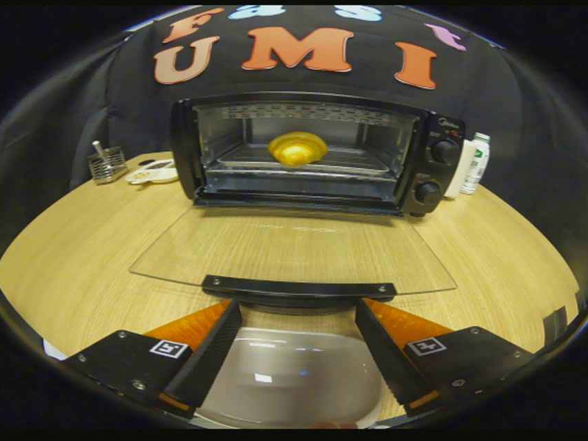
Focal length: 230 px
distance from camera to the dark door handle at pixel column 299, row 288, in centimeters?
around 16.1 centimeters

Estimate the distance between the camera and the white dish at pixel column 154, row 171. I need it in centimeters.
around 45.4 centimeters

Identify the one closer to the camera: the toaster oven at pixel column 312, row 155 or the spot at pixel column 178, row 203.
the toaster oven at pixel column 312, row 155

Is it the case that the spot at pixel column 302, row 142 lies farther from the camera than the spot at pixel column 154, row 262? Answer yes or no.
yes

